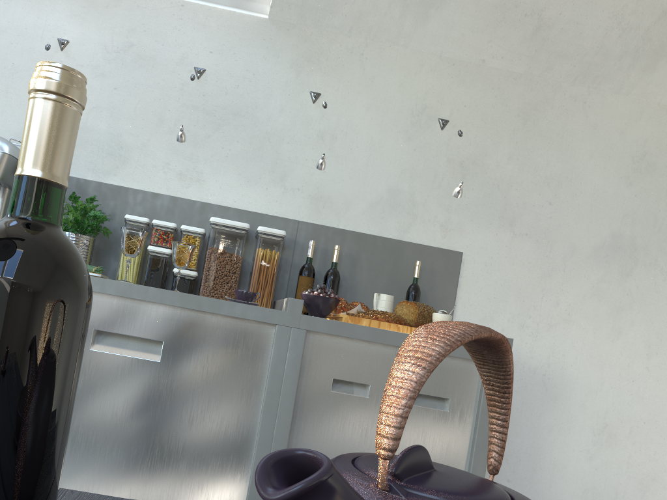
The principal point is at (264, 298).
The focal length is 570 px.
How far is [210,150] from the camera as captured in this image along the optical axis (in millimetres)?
2544

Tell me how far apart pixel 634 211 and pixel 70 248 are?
3.01m

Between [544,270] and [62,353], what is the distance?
2710 mm

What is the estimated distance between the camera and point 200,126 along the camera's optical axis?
254cm

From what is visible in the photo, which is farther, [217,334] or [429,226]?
[429,226]

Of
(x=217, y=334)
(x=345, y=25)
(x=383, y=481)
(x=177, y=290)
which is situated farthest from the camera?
(x=345, y=25)

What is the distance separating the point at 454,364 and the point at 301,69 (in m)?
1.47

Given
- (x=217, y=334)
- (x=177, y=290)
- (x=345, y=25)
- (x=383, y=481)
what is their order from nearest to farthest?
(x=383, y=481), (x=217, y=334), (x=177, y=290), (x=345, y=25)

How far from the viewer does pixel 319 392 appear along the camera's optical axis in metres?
2.00

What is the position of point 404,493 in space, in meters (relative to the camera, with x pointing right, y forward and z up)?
(0.07, 0.27, -0.09)

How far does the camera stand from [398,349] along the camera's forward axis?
6.65 feet

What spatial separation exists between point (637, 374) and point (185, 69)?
250 cm

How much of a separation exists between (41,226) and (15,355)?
82mm

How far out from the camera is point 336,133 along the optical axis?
2589 millimetres

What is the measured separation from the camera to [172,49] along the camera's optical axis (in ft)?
8.35

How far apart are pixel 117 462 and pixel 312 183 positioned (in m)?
1.45

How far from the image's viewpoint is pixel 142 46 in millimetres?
2534

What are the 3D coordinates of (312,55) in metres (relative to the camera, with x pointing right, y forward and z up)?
(0.24, 2.59, 1.11)

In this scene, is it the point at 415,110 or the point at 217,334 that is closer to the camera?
the point at 217,334

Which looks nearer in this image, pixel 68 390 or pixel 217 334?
pixel 68 390

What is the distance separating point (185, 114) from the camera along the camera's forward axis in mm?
2539

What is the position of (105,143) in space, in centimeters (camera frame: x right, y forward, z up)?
(-69, 251, 68)

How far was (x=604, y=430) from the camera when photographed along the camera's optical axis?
2646 mm
